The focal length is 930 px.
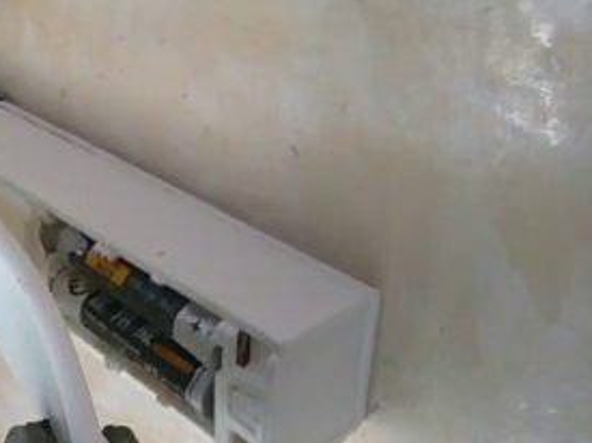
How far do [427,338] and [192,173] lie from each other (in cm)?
5.1

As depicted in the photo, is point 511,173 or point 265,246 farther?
point 265,246

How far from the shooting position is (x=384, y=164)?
0.135m

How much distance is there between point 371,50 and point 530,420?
0.180ft

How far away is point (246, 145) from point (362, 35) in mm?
31

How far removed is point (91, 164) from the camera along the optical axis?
169mm

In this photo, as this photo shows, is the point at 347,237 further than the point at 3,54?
No

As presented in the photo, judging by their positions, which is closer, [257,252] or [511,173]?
[511,173]

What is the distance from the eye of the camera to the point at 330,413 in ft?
0.478

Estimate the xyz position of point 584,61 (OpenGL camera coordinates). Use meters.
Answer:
(0.030, 0.017, -0.111)

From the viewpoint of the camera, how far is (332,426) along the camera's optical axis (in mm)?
148

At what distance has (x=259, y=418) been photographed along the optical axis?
13.6cm

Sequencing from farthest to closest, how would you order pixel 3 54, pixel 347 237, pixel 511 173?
pixel 3 54 > pixel 347 237 > pixel 511 173

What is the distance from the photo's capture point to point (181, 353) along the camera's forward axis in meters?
0.146

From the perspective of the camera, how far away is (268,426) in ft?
0.446

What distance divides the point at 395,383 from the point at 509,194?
0.131 ft

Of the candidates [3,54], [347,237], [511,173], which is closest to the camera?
[511,173]

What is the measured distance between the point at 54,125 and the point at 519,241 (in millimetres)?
104

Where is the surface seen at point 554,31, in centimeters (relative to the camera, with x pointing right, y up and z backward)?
(2.8, 2.1, -11.2)

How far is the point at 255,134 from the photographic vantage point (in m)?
0.151

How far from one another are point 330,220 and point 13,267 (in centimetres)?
5.0

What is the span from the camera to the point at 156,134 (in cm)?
16.9

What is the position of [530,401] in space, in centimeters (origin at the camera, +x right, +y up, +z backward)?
(3.1, -2.5, -13.3)
